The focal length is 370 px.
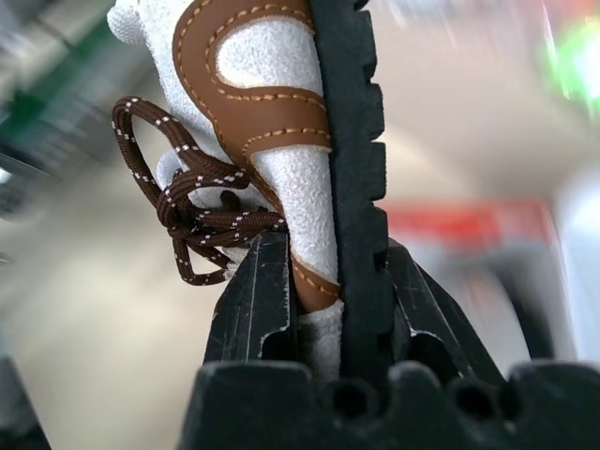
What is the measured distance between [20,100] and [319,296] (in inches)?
17.18

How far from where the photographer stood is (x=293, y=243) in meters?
0.075

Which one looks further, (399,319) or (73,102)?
(73,102)

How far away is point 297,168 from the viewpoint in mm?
71

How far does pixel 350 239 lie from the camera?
7.4cm

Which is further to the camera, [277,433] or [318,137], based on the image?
[318,137]

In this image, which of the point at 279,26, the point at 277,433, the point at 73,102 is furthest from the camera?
the point at 73,102

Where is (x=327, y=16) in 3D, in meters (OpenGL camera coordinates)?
(0.006, 0.040, -0.072)

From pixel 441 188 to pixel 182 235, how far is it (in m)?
0.257

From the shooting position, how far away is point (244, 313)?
6.6 cm

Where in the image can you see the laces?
(202,220)

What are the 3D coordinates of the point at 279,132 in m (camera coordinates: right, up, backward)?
(-0.003, 0.017, -0.071)

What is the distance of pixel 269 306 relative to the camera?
6.7 cm

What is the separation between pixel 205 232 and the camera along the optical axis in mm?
116

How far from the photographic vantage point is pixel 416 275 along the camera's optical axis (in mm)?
81

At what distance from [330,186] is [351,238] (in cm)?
1.1

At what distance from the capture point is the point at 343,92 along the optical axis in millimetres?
74
